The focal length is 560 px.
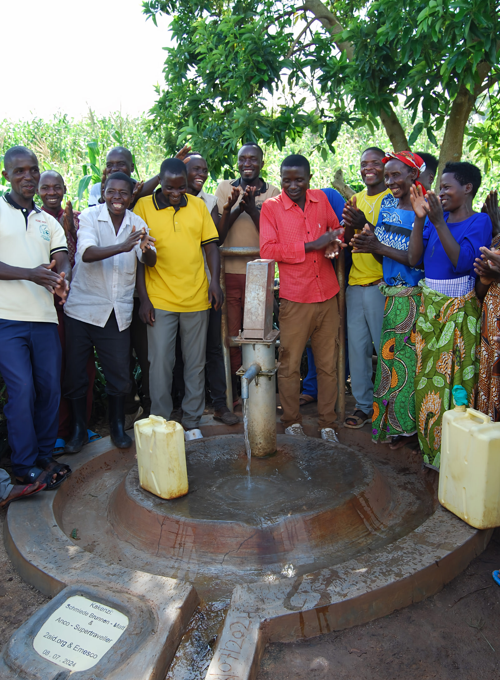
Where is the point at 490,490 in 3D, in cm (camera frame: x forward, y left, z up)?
(261, -111, -70)

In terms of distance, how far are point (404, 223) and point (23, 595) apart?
116 inches

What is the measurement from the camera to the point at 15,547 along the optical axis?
2.72m

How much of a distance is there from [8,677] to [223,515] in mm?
1125

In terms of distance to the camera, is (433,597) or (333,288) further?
(333,288)

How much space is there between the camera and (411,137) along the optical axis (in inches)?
178

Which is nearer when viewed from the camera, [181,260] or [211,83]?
[181,260]

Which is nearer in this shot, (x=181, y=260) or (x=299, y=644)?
(x=299, y=644)

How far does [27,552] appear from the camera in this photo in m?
2.65

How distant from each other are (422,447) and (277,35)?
12.4 ft

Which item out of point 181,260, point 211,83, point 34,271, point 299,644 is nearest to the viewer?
point 299,644

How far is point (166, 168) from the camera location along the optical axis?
3.63 m

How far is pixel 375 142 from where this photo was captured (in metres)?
18.2

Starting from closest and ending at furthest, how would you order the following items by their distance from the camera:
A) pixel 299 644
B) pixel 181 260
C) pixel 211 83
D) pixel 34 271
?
pixel 299 644 < pixel 34 271 < pixel 181 260 < pixel 211 83

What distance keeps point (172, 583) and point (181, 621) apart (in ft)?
0.52

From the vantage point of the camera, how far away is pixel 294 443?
3611 mm

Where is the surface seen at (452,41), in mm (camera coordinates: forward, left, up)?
(3696, -1347, 1989)

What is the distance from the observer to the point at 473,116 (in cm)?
2116

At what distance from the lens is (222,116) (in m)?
5.44

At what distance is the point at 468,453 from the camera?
266cm

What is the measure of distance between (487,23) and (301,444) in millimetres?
2868

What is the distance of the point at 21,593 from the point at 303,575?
1290mm

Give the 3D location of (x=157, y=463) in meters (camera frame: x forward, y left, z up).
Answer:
(2.95, 0.49, -0.65)
